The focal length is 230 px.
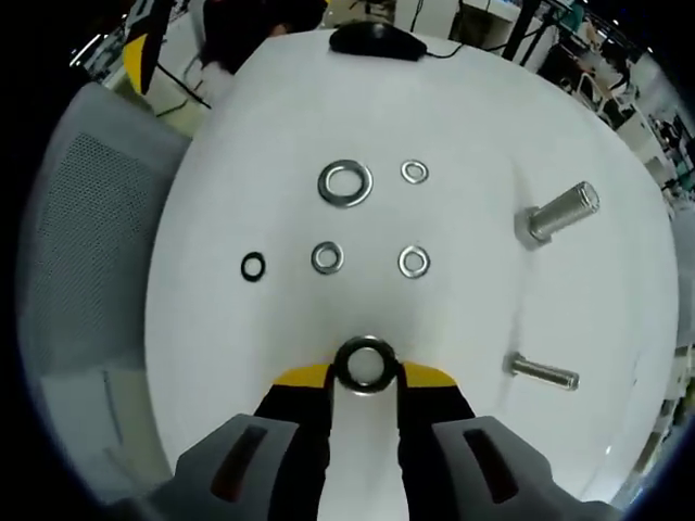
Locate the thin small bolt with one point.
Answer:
(543,375)

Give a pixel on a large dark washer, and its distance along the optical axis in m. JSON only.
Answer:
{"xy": [366, 347], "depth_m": 0.123}

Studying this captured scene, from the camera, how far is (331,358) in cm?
12.3

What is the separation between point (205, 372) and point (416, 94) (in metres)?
0.28

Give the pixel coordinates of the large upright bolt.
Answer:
[559, 213]

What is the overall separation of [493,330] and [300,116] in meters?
0.21

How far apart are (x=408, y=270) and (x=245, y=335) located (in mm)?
106

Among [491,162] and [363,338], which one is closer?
[363,338]

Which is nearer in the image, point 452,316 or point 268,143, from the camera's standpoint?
point 452,316

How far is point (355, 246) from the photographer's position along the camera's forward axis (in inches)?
5.30

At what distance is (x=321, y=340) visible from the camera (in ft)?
0.41

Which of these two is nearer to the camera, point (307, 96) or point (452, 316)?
point (452, 316)

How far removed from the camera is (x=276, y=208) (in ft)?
0.46

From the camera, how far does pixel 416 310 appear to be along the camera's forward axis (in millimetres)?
127

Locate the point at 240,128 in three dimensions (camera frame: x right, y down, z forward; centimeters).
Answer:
(-10.0, -11.9, 15.7)

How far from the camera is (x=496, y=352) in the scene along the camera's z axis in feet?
0.40

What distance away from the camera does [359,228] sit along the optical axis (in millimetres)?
137

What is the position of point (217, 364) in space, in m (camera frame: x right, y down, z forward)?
(-0.091, 0.065, 0.123)

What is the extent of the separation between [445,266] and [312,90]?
18.7cm

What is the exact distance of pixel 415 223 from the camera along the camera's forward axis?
137 mm

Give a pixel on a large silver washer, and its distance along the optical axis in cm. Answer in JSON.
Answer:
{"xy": [345, 182], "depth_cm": 14.2}
